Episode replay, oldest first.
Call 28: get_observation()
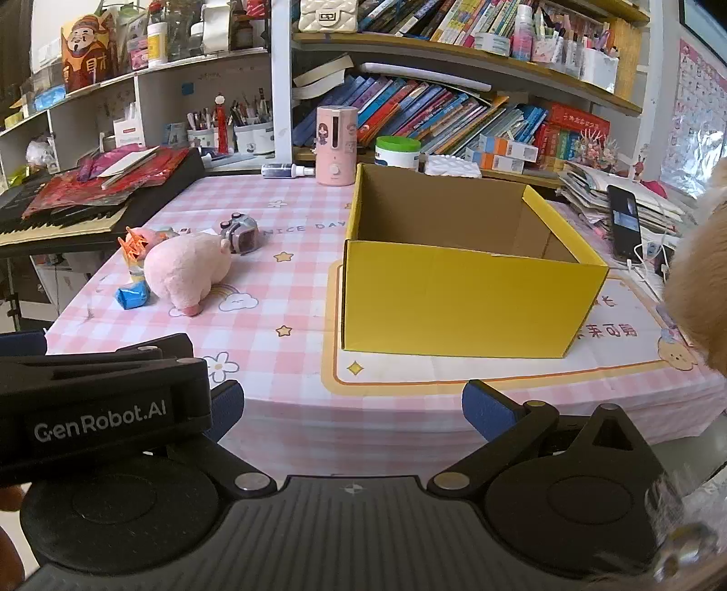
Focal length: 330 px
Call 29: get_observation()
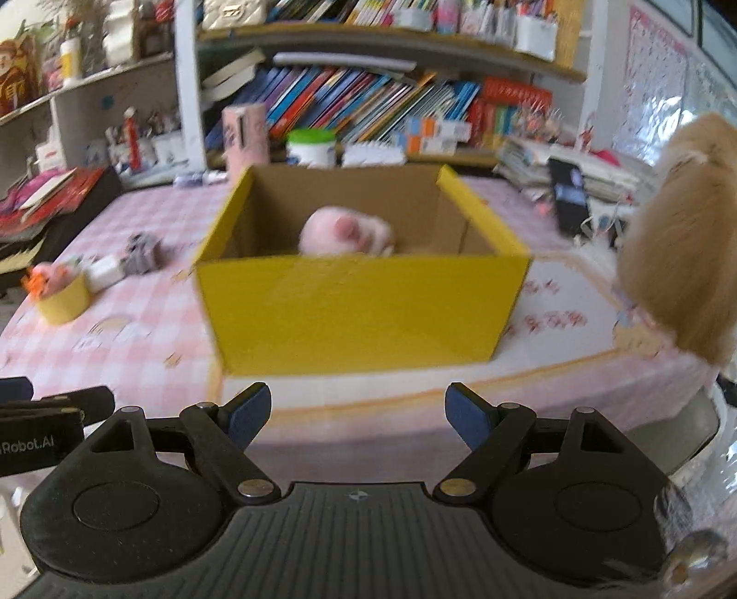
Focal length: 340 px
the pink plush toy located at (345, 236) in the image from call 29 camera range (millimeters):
336
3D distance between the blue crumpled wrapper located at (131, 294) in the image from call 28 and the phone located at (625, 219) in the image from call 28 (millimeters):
822
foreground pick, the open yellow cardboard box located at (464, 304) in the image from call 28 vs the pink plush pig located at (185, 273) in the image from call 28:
open yellow cardboard box
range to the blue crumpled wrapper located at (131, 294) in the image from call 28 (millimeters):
340
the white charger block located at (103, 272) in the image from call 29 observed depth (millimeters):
355
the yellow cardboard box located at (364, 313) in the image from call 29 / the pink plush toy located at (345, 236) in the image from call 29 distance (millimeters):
120
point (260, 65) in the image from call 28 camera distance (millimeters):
792
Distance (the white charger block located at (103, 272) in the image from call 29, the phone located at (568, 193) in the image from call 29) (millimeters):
737
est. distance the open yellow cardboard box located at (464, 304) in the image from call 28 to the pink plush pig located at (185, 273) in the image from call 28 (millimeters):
270
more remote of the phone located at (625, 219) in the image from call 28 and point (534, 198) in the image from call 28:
phone located at (625, 219) in the image from call 28
